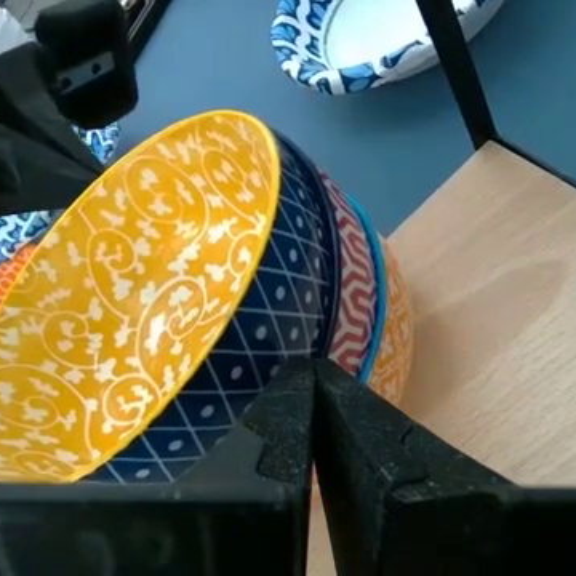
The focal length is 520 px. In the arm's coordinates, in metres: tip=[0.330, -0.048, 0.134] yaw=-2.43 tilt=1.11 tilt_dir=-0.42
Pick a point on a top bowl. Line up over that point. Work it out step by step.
Top bowl: pixel (258, 360)
Spot straight below the gripper: (519, 489)
Error right in the image ≈ -0.007 m
Error up in the image ≈ 0.002 m
Image right, in the arm's axes = (cos(yaw), sin(yaw)) = (cos(-2.43), sin(-2.43)) = (-0.757, -0.653)
Image up, in the arm's axes = (-sin(yaw), cos(yaw)) = (0.653, -0.757)
Move = error right × image right + error up × image up = -0.007 × (-0.757, -0.653) + 0.002 × (0.653, -0.757) = (0.007, 0.003) m
Target = tip + move = (0.330, -0.048) + (0.007, 0.003) = (0.337, -0.045) m
Length of the move = √(0.007² + 0.003²) = 0.008 m
Lined up before the move (within 0.02 m)? 0.008 < 0.02, so yes
